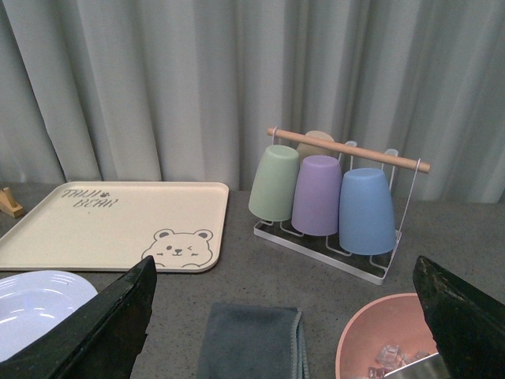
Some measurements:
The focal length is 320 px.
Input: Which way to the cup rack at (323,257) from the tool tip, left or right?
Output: right
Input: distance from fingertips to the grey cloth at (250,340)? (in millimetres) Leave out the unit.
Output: 316
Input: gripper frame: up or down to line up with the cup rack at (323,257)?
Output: down
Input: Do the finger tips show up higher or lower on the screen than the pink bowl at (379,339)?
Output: Higher.
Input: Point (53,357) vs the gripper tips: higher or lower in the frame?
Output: Lower.
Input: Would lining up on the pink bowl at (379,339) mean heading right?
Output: Yes.
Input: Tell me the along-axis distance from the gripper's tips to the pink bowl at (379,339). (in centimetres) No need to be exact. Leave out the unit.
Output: 13
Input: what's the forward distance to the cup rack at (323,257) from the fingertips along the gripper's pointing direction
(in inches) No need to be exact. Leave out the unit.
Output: 12
